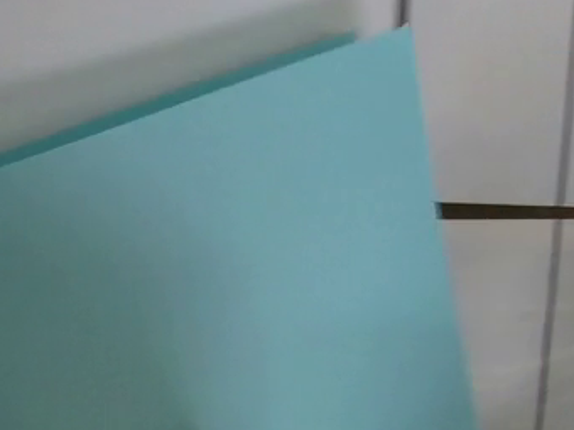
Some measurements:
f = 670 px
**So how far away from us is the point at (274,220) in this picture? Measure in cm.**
11 centimeters.

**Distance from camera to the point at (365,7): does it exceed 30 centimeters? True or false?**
False.

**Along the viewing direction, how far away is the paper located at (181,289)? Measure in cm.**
9 centimeters.

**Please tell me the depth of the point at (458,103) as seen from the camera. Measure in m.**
0.16 meters.

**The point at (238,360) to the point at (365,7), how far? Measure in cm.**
7 centimeters.

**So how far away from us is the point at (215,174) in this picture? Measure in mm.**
97 millimeters.

